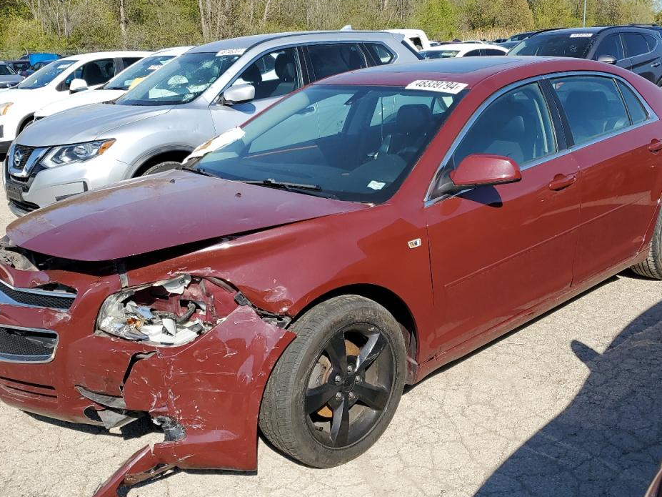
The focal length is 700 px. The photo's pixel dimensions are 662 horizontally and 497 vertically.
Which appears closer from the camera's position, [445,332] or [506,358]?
[445,332]

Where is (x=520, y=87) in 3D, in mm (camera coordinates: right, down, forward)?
(1064, -904, 3884)

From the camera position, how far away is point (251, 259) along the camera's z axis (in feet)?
9.16

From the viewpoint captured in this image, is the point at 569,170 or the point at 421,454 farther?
the point at 569,170

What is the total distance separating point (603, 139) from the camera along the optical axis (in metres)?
4.26

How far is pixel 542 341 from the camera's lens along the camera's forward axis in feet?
14.0

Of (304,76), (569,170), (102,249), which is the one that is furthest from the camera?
(304,76)

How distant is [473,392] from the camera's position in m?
3.74

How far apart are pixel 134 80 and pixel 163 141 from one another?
4040mm

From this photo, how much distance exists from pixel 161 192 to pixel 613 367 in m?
2.67

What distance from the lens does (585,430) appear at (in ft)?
11.0

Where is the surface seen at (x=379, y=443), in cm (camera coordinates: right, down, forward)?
(23, 92, 331)

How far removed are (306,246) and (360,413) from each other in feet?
2.87

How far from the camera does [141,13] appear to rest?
46663 mm

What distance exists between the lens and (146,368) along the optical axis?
2.68m

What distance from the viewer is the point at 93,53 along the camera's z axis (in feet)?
45.3

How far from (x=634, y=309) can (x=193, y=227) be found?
3225mm

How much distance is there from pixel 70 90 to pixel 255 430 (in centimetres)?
1091

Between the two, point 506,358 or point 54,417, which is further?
point 506,358

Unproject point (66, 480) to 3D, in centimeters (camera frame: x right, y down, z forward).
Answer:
(-118, 103, 313)

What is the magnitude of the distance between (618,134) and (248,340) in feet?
9.65

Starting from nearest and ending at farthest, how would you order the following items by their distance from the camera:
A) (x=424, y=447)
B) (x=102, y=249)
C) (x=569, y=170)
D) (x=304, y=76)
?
(x=102, y=249) < (x=424, y=447) < (x=569, y=170) < (x=304, y=76)

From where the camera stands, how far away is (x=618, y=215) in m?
4.33
